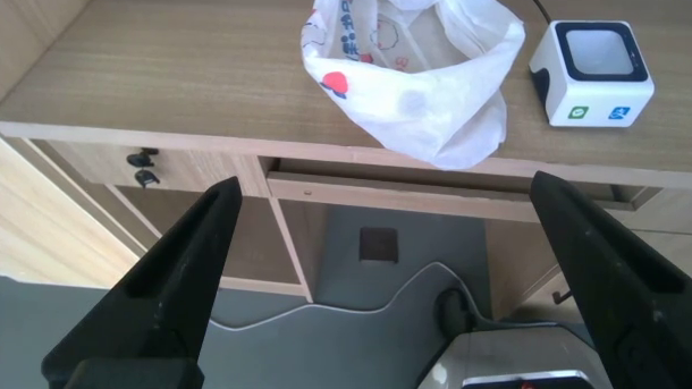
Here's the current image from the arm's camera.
Q: Say whether the bag located at (412, 60) is located less than 100cm from the camera that shot this. Reply YES or NO.
A: YES
Q: what is distance of the spot at pixel (481, 200) to the camera
Answer in cm.
A: about 51.5cm
Q: How much distance separates the camera from the spot at pixel (536, 72) in cm?
A: about 47.8cm
Q: Estimate depth: the spot at pixel (607, 347). Answer in cm.
A: about 9.2cm
Q: What is the depth value of the spot at pixel (685, 353) in cm?
A: about 6.9cm
Q: Range to the spot at pixel (250, 162) in cm?
A: about 50.3cm
Q: Give the depth of the spot at pixel (187, 153) relative to the camera. Answer in cm.
A: about 50.1cm
Q: What's the distance to the spot at pixel (213, 160) from the camera position in cm?
A: about 50.6cm
